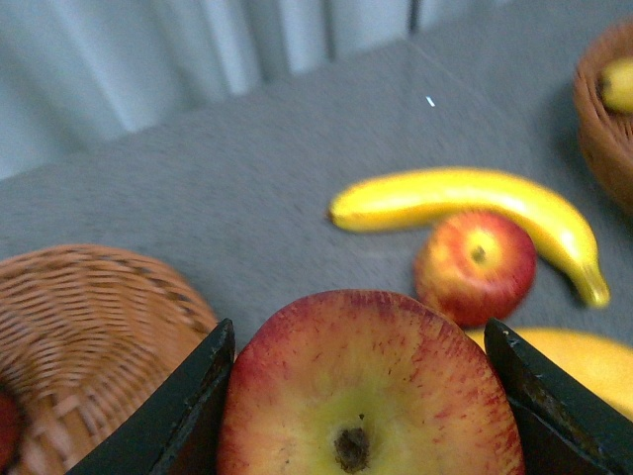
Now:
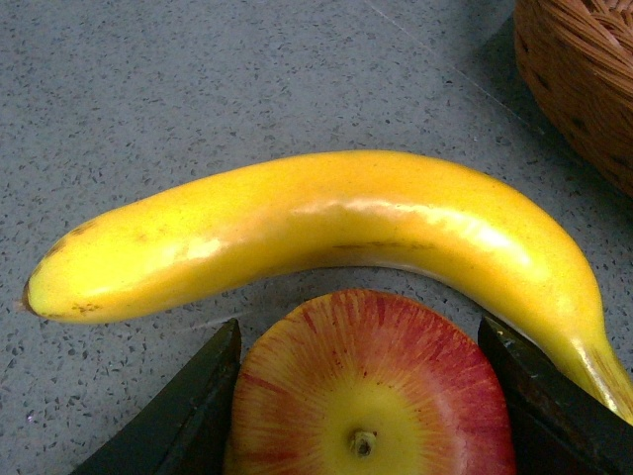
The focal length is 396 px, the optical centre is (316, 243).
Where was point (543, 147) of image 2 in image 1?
[587, 190]
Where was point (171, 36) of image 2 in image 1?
[381, 115]
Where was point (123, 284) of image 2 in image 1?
[375, 208]
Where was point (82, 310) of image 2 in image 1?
[356, 216]
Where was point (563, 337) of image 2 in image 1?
[573, 259]
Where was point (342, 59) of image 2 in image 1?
[474, 135]
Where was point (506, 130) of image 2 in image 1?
[566, 179]
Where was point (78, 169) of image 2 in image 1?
[335, 170]
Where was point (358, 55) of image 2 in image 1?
[484, 134]
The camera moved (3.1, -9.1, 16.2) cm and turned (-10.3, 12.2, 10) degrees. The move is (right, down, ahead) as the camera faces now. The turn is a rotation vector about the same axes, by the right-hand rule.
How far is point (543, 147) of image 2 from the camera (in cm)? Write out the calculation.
Same point in image 1: (587, 190)
Lens distortion: small
With the camera's turn undone = (587, 190) rotated by (10.3, -12.2, -10) degrees = (469, 88)
Disparity in x = 469 - 543 = -74 px
Pixels from centre = 469 - 316 = 153 px
Depth = (focal length * move right - pixels from centre * move ahead) / disparity = (396 * 3.1 - 153 * 16.2) / (-74) = (1227.6 - 2478.6) / (-74) = -1251 / (-74) = 16.9 cm
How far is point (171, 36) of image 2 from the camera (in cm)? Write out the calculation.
Same point in image 1: (381, 115)
Lens distortion: small
With the camera's turn undone = (381, 115) rotated by (10.3, -12.2, -10) degrees = (267, 29)
Disparity in x = 267 - 171 = 96 px
Pixels from centre = 267 - 316 = -49 px
Depth = (focal length * move right - pixels from centre * move ahead) / disparity = (396 * 3.1 - (-49) * 16.2) / 96 = (1227.6 - (-793.8)) / 96 = 2021.4 / 96 = 21.1 cm
